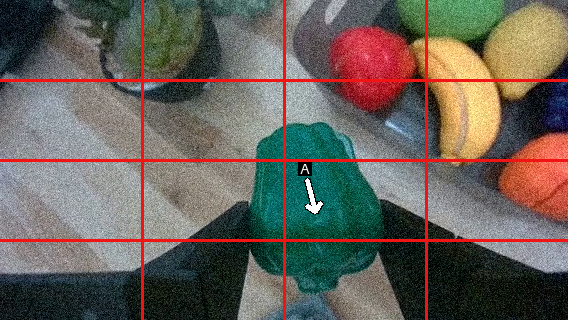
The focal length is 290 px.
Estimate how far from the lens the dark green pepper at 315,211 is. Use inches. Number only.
3.3

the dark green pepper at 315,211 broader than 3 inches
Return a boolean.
False

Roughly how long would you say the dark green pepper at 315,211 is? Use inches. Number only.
2.3

